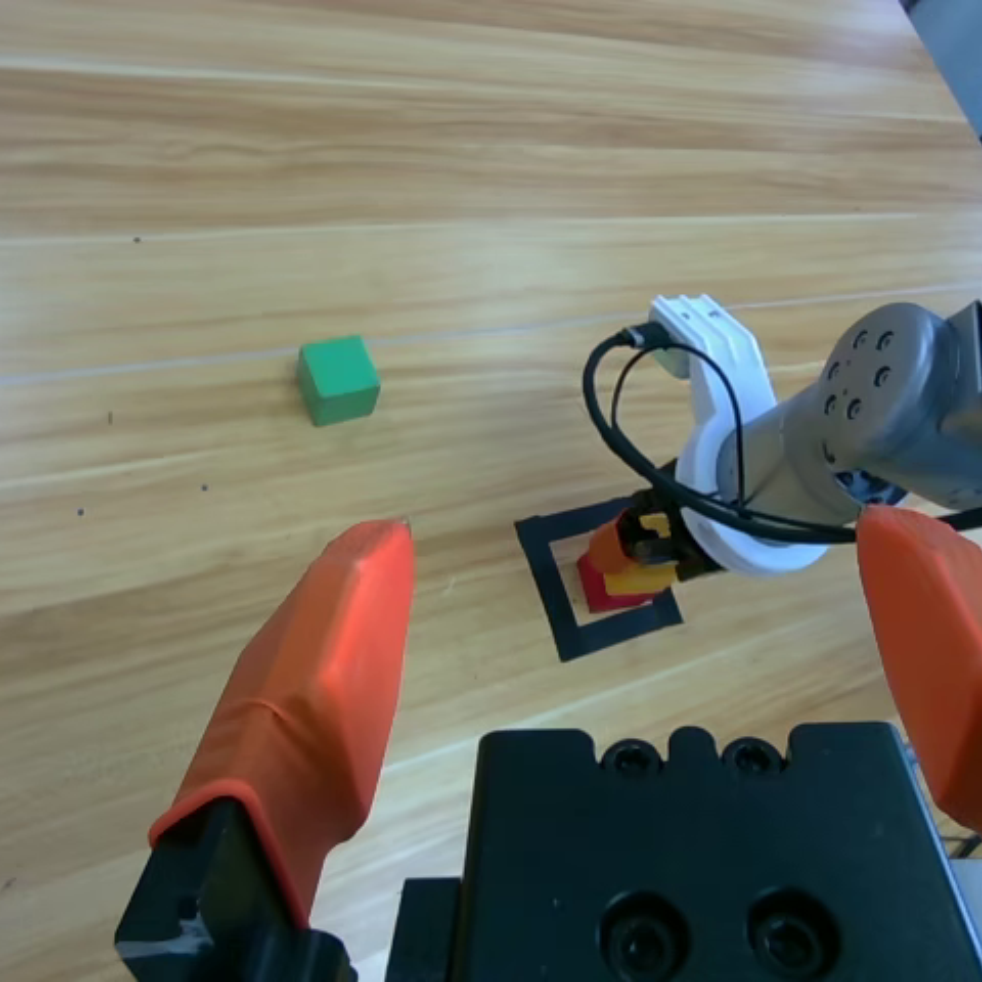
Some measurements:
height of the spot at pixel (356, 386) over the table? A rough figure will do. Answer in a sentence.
Its height is 0.04 meters.
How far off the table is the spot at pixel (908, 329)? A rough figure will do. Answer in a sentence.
It's 0.32 meters up.
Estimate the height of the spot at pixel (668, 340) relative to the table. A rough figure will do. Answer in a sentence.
It's 0.18 meters up.
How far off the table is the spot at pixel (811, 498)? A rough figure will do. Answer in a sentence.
It's 0.23 meters up.
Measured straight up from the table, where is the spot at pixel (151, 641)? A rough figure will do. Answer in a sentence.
Its height is 0.00 meters.
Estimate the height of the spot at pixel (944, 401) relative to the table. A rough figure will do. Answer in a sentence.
It's 0.32 meters up.
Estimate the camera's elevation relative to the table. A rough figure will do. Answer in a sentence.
The camera is at 0.50 meters.
